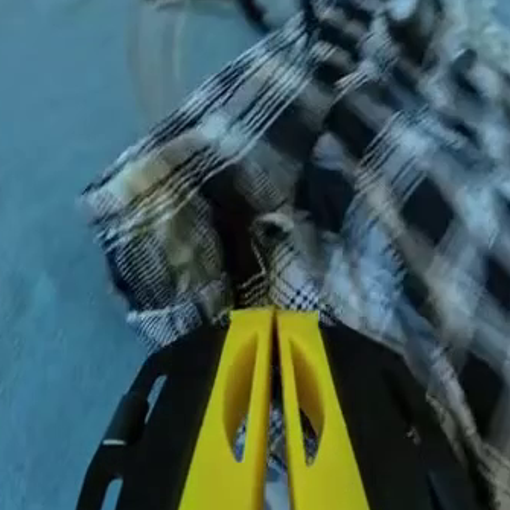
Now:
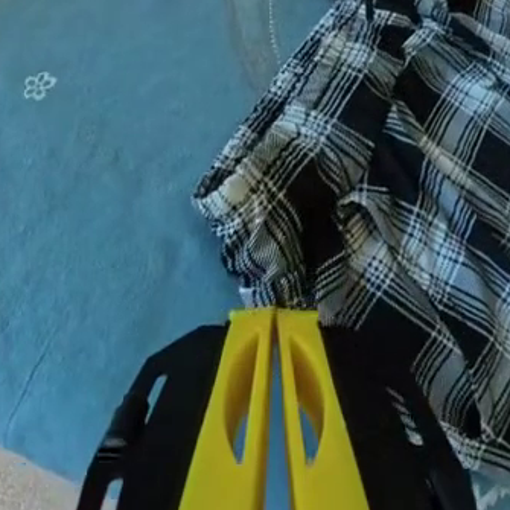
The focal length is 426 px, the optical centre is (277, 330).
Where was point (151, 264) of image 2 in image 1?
out of view
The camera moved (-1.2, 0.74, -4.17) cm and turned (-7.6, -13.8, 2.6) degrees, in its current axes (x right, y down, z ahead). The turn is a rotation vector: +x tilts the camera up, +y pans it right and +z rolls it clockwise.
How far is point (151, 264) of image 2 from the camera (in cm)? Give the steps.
Same point in image 1: out of view, so can't triangulate
Estimated depth ≈ 21.4 cm
